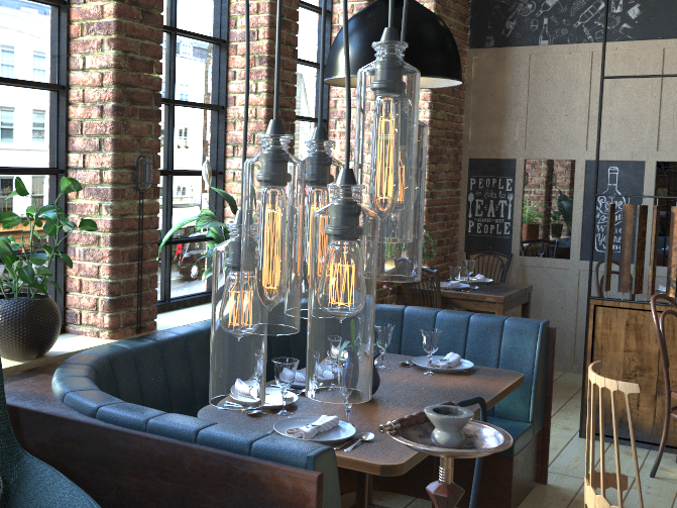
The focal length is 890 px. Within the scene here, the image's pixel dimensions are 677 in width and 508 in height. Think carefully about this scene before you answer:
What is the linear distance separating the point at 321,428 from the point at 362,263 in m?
2.02

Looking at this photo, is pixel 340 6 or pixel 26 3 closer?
pixel 26 3

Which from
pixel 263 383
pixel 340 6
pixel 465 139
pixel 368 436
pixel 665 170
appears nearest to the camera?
pixel 263 383

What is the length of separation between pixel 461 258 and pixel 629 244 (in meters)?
2.32

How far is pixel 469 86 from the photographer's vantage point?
7.38 meters

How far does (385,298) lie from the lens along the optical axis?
618cm

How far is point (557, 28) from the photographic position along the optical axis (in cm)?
709

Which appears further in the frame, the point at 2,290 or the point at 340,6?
the point at 340,6

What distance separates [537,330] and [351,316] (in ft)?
11.6

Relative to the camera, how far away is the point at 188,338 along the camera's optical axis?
3738 mm

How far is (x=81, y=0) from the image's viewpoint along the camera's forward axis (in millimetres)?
3469

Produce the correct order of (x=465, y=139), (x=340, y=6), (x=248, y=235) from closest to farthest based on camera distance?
1. (x=248, y=235)
2. (x=340, y=6)
3. (x=465, y=139)

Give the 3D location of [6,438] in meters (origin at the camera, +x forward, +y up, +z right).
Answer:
(2.51, -0.54, -0.97)

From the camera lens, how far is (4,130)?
328cm

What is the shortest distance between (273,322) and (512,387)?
114 inches

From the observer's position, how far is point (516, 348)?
4.43 meters

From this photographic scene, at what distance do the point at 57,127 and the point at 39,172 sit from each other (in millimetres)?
227

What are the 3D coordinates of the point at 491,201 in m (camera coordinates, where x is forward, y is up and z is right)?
(7.38, 0.42, 1.22)

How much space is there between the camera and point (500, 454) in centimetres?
409

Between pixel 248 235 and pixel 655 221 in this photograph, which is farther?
pixel 655 221

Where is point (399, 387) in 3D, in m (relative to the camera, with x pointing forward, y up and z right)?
(3.67, -0.54, 0.24)

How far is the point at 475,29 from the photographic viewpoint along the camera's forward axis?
7354mm

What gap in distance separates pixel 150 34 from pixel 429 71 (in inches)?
47.2
